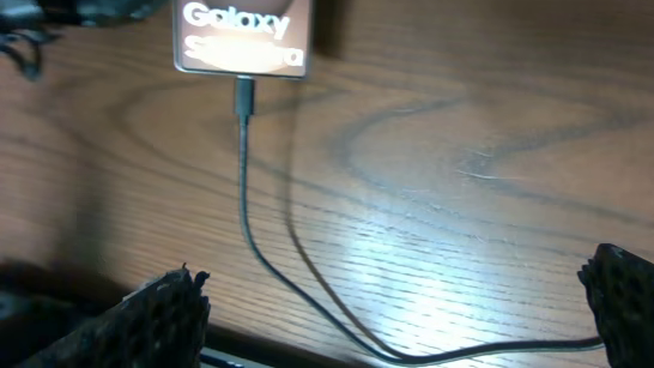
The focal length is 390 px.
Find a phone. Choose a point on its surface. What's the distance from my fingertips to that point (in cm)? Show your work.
Where the fingertips would meet: at (378, 293), depth ≈ 9.5 cm
Phone: at (243, 1), depth ≈ 22.7 cm
Ahead = object depth − fingertip depth = 22.7 − 9.5 = 13.2 cm
Right of the fingertips ≈ -7.9 cm
Down from the fingertips ≈ -12.2 cm
Distance = √(ahead² + right² + down²) = √(13.2² + (-7.9)² + (-12.2)²) = 19.6 cm
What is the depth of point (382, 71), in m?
0.27
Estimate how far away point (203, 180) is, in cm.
31.7
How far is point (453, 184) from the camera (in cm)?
26.4
